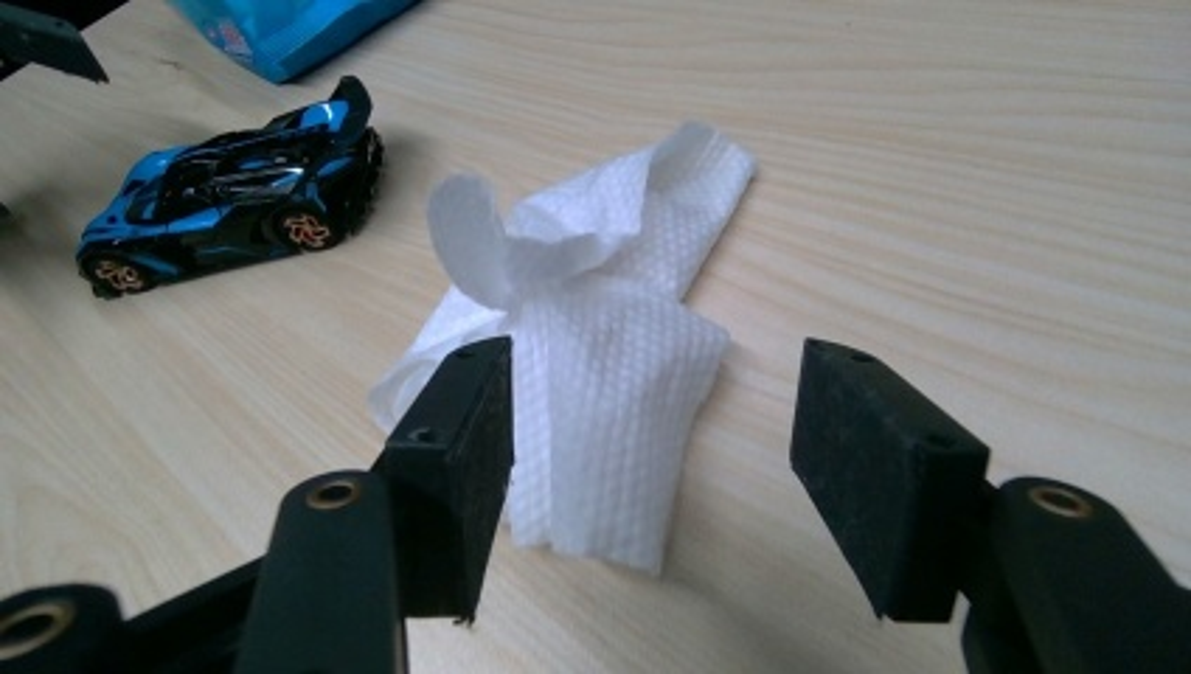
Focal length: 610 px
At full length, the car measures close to 131 mm.
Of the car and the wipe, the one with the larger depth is the car.
